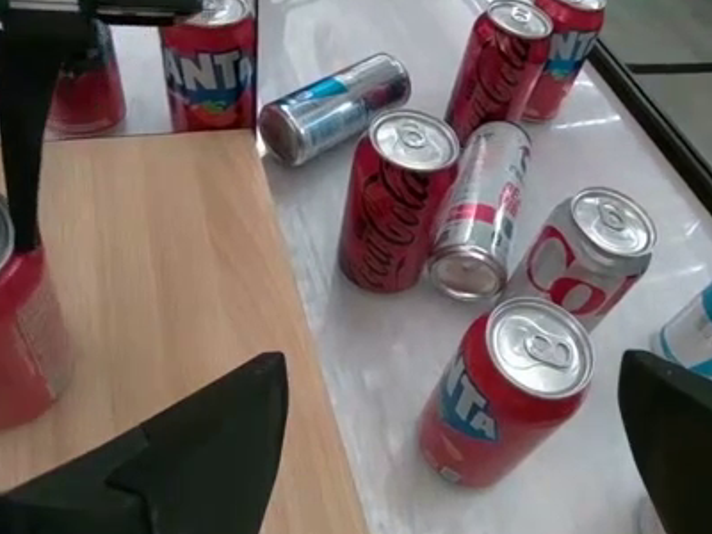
In this image, the depth of the surface at x=305, y=355 is roughly 329 millimetres.
The surface at x=627, y=376 has a depth from the camera of 103 millimetres.
From the camera's viewpoint, the farther of the surface at x=682, y=13 and the surface at x=369, y=315 is the surface at x=682, y=13.
Comparing the surface at x=552, y=367 and the surface at x=32, y=271, the more distant object is the surface at x=552, y=367.
The depth of the surface at x=29, y=182 is 198 millimetres.
A string stretched from the surface at x=369, y=315 to the surface at x=29, y=182 would measure 247 millimetres.
